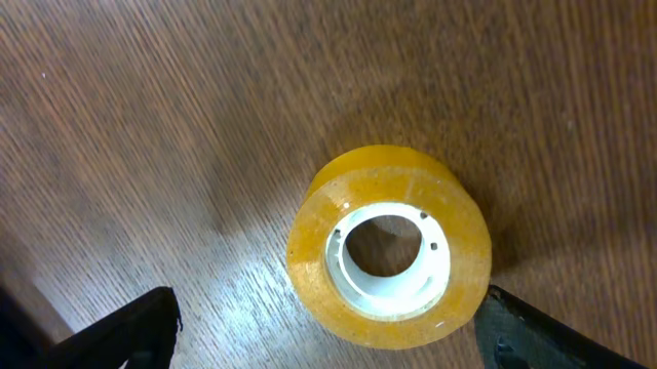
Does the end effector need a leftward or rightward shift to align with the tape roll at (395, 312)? right
